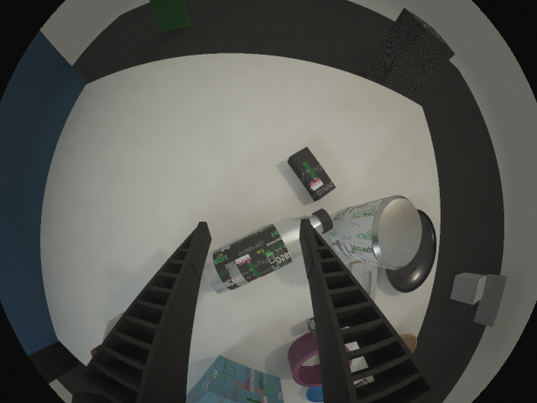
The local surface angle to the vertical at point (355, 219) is 0°.
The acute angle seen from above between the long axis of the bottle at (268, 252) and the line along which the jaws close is 25°.
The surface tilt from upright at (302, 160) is 90°.
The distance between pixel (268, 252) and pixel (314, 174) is 11.8 centimetres.
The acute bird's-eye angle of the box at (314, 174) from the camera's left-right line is 57°.
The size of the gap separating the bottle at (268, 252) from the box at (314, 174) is 1.2 centimetres.
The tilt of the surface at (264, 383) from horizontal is 90°.
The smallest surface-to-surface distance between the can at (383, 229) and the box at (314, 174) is 3.2 centimetres.
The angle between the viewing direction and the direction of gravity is 9°.
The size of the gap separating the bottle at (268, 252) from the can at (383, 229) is 0.7 centimetres.
